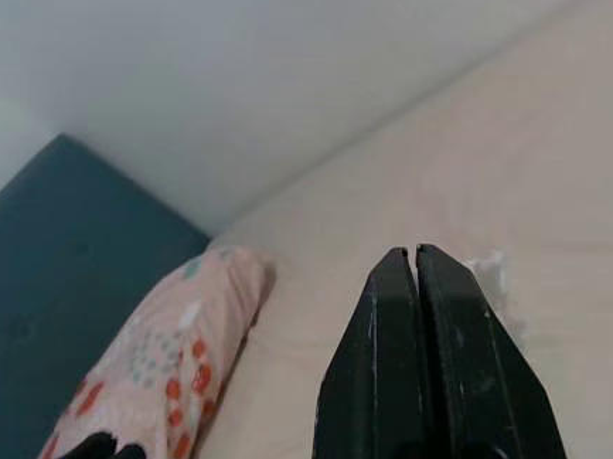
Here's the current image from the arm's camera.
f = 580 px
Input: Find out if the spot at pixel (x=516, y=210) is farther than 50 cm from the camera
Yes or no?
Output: Yes
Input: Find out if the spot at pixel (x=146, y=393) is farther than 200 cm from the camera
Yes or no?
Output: No
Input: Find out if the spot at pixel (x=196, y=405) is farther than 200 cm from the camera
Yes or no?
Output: No
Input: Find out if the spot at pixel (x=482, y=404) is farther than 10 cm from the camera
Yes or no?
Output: No
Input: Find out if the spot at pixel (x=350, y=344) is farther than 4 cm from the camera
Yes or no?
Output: Yes
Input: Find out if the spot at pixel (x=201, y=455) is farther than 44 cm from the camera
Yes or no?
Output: Yes
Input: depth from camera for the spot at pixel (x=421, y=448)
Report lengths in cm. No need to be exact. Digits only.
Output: 6
